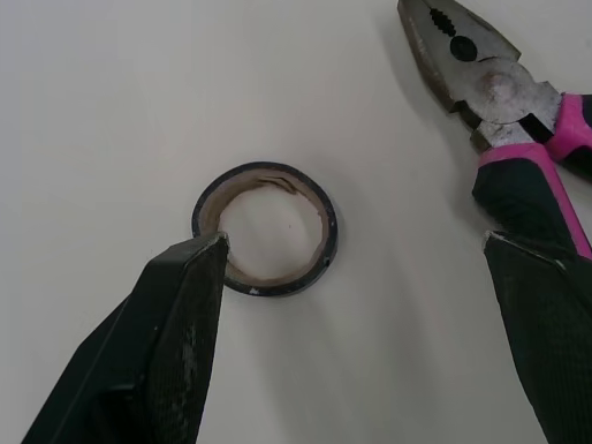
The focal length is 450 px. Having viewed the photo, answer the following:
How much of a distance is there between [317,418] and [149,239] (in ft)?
0.25

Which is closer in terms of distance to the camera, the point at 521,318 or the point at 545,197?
the point at 521,318

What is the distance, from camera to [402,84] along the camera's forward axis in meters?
0.14

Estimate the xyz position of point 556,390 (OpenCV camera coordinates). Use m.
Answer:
(0.042, 0.027, 0.072)

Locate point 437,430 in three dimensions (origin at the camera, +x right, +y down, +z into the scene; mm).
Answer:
(39, 58, 126)

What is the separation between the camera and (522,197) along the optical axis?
0.12 metres

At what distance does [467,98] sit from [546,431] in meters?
0.09

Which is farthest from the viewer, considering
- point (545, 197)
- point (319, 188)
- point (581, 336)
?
point (319, 188)

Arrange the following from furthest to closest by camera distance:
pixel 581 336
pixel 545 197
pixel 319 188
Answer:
pixel 319 188 → pixel 545 197 → pixel 581 336

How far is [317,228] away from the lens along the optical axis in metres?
0.14

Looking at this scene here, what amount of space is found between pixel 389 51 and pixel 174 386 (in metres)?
0.12

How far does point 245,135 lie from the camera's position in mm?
150

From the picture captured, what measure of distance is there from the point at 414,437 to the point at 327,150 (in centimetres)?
8.9

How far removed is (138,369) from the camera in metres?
0.06

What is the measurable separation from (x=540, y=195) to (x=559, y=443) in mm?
70

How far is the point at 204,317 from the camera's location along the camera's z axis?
8.6 cm

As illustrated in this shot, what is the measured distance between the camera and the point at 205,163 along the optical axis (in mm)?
151

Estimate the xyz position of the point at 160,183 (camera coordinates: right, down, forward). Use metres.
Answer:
(-0.045, -0.013, 0.152)

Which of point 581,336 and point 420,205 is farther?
point 420,205

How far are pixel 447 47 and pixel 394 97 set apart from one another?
0.02 metres

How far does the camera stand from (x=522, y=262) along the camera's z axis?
0.09m

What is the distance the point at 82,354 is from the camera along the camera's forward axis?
0.06m
